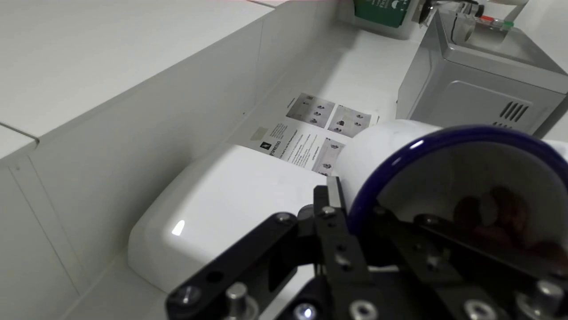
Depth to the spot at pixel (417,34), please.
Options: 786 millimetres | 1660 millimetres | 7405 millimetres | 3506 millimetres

1660 millimetres

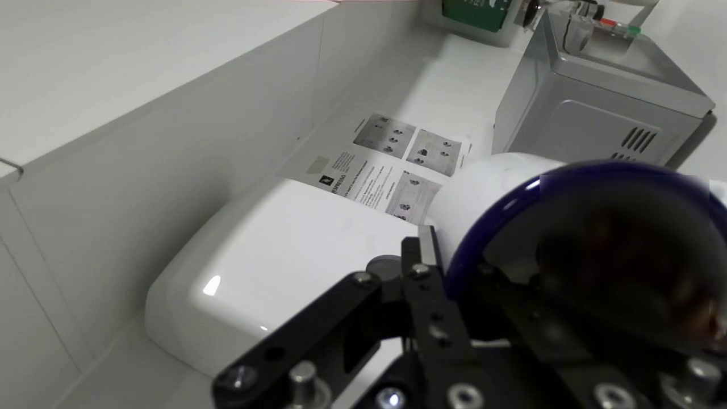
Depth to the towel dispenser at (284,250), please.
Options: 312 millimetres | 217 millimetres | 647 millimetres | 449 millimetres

449 millimetres

